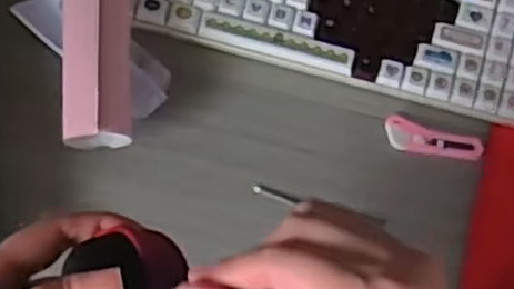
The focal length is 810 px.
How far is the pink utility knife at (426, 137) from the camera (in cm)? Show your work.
Opposite edges: (384, 128), (482, 156)
True span parallel to the image plane ≈ 7.8 cm
Span in the image = √((482 − 384)² + (156 − 128)²) = 102 px
Distance from the camera = focal length × true span ÷ span in the image = 810 × 7.8 ÷ 102 = 61.9 cm
